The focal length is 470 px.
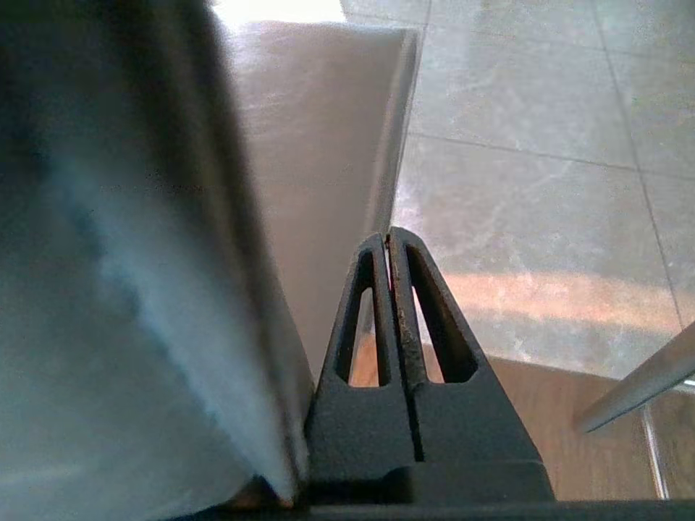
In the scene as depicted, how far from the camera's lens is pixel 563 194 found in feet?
3.713

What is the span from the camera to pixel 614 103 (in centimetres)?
136.7

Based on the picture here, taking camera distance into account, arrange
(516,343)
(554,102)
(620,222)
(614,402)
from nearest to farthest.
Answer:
(614,402) → (516,343) → (620,222) → (554,102)

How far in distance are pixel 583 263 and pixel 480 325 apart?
11.91 inches

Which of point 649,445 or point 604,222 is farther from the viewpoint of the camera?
point 604,222

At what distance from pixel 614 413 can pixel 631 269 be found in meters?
0.435

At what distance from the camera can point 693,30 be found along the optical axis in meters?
1.656

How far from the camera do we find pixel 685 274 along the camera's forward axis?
995 mm

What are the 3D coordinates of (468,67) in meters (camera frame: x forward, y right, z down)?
(1.447, 0.381, -0.606)

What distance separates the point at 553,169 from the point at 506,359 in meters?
0.578

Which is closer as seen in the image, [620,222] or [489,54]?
[620,222]

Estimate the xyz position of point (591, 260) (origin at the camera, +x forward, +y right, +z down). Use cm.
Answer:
(101.0, 54.1, -0.1)

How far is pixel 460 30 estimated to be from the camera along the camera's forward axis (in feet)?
5.206

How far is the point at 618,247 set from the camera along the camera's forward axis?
3.399 feet

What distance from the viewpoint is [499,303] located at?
3.062ft

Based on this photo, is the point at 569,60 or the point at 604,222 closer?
the point at 604,222

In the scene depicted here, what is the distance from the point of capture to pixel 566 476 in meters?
0.740

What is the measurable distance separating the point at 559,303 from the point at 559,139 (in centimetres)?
54.9

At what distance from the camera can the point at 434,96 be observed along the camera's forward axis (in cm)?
135.0

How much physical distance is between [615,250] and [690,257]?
0.174 metres

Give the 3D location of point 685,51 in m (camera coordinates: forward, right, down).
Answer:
(1.565, 1.173, -0.724)

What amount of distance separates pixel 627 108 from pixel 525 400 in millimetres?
1026

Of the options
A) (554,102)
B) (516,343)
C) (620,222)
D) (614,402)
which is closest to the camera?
(614,402)
